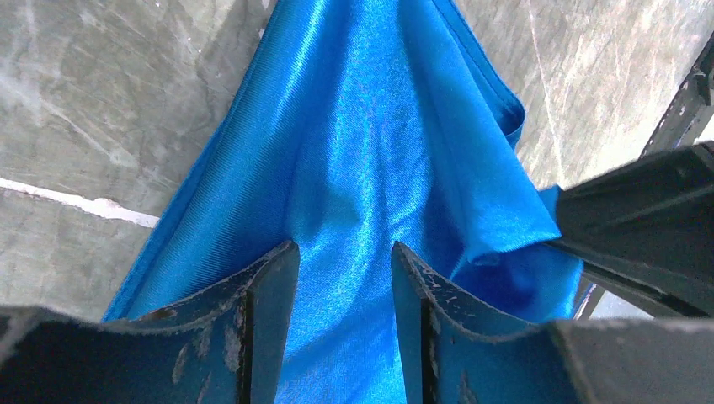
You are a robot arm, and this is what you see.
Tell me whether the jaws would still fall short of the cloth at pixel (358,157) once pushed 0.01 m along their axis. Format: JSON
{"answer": true}
